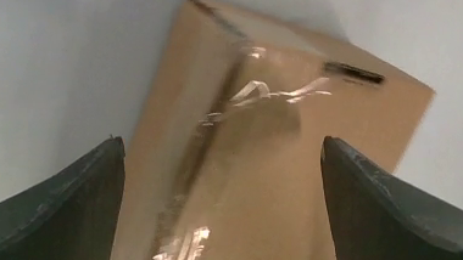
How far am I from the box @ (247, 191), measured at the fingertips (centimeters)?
2.0 centimetres
